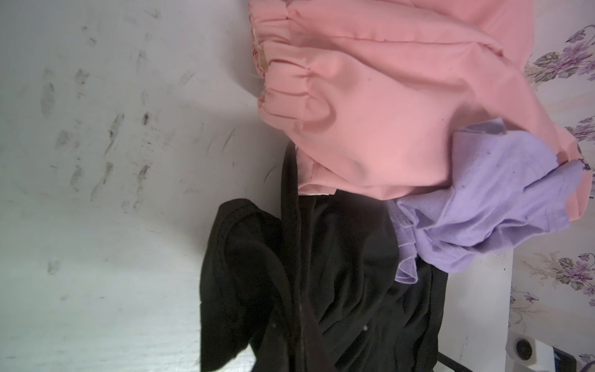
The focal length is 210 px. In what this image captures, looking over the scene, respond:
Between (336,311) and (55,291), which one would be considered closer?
(55,291)

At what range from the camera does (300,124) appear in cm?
12.2

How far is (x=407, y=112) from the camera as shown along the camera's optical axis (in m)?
0.133

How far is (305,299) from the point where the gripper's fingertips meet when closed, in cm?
1.2

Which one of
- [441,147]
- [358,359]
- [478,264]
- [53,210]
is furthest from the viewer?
[478,264]

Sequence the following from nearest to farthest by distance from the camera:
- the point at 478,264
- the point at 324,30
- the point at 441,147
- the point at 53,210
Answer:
the point at 53,210
the point at 324,30
the point at 441,147
the point at 478,264

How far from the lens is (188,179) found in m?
0.127

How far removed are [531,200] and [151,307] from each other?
0.349 m

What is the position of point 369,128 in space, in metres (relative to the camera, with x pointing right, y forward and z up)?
(0.045, 0.124, 0.031)

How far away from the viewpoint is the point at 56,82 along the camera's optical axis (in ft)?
0.320

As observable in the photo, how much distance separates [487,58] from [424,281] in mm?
205

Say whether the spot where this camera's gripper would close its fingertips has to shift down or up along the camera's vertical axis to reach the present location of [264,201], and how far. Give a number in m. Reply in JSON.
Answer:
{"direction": "up", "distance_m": 0.039}

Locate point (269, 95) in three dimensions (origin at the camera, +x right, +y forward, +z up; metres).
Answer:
(-0.013, 0.115, 0.045)

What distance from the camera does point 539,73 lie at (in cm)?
32.4

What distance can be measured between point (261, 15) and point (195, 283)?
0.158 m

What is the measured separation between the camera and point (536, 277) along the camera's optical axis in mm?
561

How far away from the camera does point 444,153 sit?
0.517 ft

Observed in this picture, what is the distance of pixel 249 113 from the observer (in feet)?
0.487

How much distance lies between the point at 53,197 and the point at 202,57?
0.338 ft

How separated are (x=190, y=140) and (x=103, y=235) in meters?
0.064

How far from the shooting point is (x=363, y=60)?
0.135m

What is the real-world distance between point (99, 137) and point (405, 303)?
0.286m

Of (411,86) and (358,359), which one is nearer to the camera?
(411,86)

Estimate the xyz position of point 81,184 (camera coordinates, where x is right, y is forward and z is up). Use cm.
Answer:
(-10.4, 10.2, -0.1)

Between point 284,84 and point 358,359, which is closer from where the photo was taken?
point 284,84

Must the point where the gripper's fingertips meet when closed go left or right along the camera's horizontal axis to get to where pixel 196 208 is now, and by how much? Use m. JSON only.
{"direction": "left", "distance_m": 0.059}

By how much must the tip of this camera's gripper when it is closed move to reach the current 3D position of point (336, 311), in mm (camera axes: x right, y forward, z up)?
(31, 53, -33)
